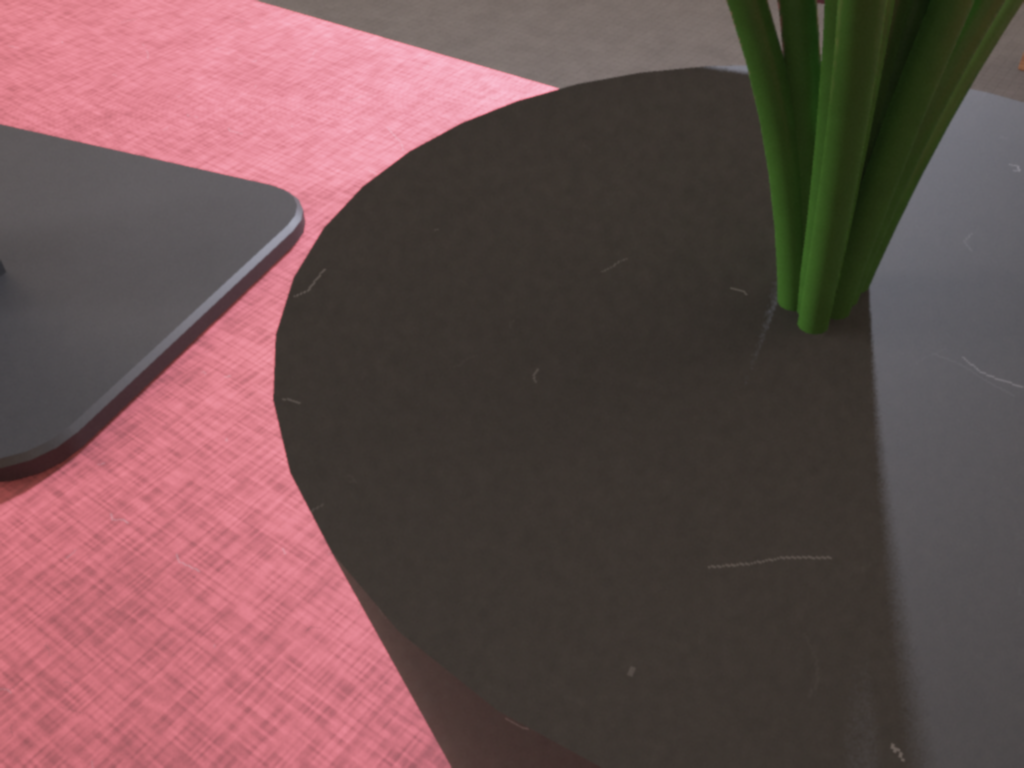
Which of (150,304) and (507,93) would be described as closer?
(150,304)

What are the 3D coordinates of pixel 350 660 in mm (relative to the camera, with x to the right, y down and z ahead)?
(-41, 70, 245)

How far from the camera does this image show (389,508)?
4.19 inches

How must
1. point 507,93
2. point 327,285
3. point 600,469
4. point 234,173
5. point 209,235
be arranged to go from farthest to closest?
point 507,93 > point 234,173 > point 209,235 > point 327,285 > point 600,469

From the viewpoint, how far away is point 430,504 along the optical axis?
0.350 feet

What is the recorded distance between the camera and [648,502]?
10.6cm

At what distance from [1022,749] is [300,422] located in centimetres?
8.2

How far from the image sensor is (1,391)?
1.014ft

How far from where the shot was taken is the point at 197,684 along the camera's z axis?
0.791 feet

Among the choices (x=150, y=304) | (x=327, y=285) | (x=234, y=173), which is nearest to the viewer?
(x=327, y=285)

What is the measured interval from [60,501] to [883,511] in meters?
0.253

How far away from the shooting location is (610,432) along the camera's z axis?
0.114 meters

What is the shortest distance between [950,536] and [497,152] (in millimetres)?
97

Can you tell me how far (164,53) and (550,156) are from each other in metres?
0.434

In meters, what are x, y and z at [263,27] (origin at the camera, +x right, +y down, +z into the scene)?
(-0.140, -0.202, 0.547)

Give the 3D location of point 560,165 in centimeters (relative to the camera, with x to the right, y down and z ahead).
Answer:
(0.8, -3.6, 16.1)

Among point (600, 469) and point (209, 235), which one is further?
point (209, 235)

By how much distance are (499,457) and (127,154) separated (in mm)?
368

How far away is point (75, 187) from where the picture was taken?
15.84 inches

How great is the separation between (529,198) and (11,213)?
31.4 centimetres

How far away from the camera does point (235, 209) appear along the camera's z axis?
38.6 centimetres

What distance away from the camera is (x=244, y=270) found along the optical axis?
1.170 feet
